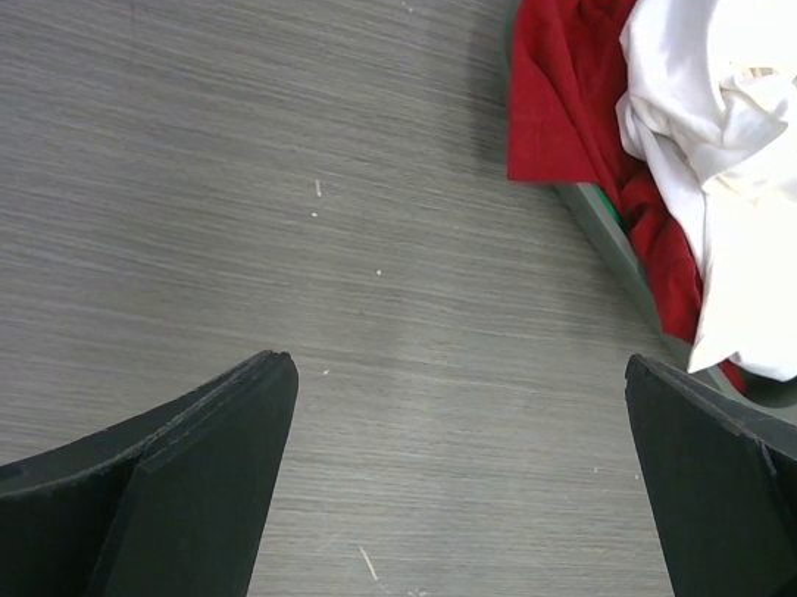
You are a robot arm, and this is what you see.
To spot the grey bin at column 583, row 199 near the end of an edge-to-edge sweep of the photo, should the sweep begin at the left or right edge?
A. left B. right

A. left

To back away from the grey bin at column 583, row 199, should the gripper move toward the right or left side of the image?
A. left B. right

A. left

